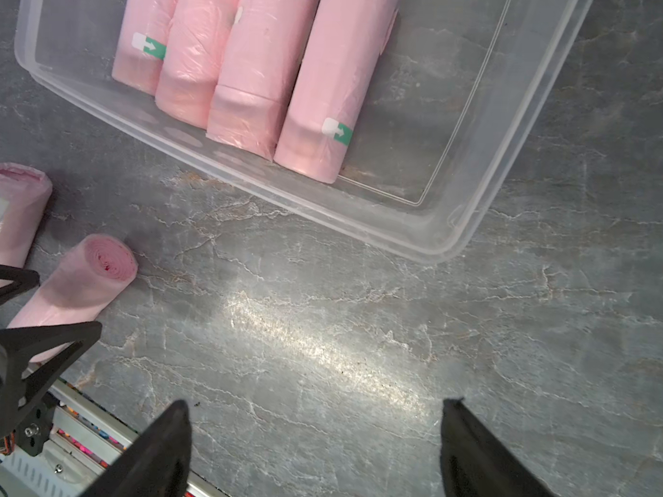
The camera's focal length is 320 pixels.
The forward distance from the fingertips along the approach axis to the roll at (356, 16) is sixteen centimetres.
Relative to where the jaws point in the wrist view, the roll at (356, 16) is eleven centimetres up.
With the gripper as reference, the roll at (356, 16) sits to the right.
